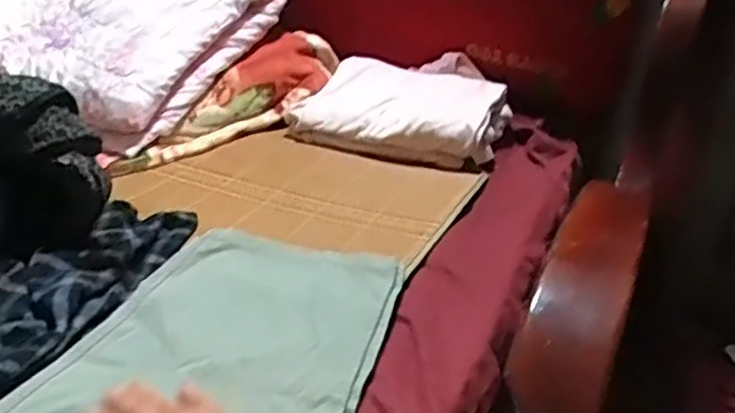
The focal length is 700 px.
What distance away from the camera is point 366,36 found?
3.687 ft

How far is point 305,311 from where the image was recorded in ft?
2.121

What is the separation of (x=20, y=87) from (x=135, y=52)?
1.056 feet

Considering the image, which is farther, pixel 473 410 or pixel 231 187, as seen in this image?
pixel 231 187

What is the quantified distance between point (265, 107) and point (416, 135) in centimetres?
24.4

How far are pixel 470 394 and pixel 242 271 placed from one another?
9.84 inches

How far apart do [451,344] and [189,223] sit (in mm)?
330

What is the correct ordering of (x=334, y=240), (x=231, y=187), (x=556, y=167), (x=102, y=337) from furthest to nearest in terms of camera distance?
1. (x=556, y=167)
2. (x=231, y=187)
3. (x=334, y=240)
4. (x=102, y=337)

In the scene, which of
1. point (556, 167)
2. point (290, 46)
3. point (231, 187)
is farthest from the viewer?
point (290, 46)

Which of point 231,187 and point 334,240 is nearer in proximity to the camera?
point 334,240

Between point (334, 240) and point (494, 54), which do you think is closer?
point (334, 240)

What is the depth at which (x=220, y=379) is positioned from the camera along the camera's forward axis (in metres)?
0.579

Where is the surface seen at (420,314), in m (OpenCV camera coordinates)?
(0.051, 0.103, 0.668)

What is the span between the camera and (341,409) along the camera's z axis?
54.3 cm

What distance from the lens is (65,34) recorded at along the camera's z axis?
1047 millimetres

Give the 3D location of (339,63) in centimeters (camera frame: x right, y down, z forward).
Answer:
(-4.4, -22.5, 110.5)

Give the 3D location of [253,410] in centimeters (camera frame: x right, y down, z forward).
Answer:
(-8.9, 16.0, 55.1)

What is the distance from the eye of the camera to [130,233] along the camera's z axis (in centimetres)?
72.2

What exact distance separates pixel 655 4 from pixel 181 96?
2.098ft

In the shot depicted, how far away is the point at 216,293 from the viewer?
26.24 inches

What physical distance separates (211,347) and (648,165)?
2.245ft

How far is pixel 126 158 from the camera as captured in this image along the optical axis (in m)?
0.920

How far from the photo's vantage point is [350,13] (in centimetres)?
112.3
